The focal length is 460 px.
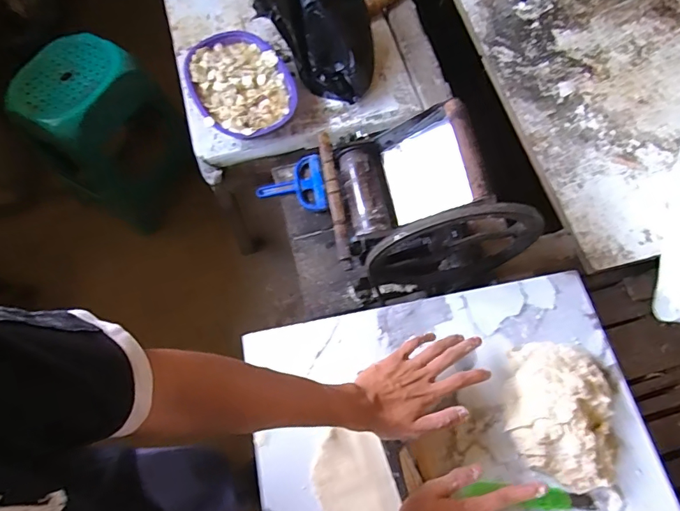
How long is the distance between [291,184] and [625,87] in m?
0.833

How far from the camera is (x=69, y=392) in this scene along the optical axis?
28.6 centimetres

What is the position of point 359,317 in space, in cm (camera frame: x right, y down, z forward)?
(2.8, 8.8, 65.3)

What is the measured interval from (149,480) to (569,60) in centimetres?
123.7

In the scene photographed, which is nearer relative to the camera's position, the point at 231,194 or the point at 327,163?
the point at 327,163

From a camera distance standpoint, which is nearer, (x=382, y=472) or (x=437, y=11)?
(x=382, y=472)

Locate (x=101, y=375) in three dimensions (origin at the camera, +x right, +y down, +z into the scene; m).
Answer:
(-0.159, 0.080, 0.304)

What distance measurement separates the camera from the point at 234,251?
5.383 ft

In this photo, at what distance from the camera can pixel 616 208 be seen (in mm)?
960

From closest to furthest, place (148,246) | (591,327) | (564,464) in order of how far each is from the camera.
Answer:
(564,464) < (591,327) < (148,246)

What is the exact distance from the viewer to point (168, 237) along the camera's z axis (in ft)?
5.544

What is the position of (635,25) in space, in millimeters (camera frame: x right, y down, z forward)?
(754, -584, 1162)

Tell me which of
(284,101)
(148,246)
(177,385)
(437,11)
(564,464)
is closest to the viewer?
(177,385)

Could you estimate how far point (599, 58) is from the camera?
112.9 centimetres

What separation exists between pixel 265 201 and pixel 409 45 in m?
0.658

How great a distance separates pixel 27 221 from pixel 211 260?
2.151ft

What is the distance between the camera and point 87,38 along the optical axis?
49.65 inches

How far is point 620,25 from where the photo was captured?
3.826 feet

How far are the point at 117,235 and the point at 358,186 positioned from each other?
130.0cm

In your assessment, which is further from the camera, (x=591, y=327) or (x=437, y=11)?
(x=437, y=11)

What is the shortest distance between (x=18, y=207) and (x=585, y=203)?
1.764 metres

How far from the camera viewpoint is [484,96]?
43.41 inches

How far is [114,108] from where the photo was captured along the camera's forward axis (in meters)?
1.428
